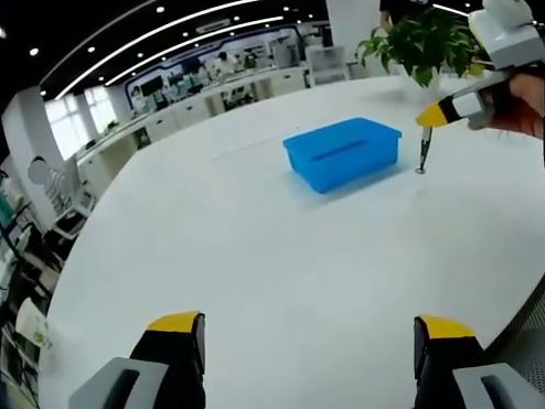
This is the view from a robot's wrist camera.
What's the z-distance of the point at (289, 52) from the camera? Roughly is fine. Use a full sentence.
The point at (289, 52) sits 2806 millimetres from the camera.

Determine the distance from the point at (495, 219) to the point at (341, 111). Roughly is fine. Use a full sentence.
The actual distance between the point at (495, 219) and the point at (341, 111) is close to 534 millimetres.

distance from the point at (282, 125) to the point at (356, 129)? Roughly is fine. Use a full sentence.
distance from the point at (282, 125) to the point at (356, 129) is roughly 271 millimetres

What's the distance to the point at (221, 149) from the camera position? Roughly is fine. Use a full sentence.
In this image, the depth of the point at (221, 149) is roughly 606 millimetres.

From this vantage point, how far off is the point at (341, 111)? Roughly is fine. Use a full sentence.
The range from the camera to the point at (341, 111) is 627 millimetres.

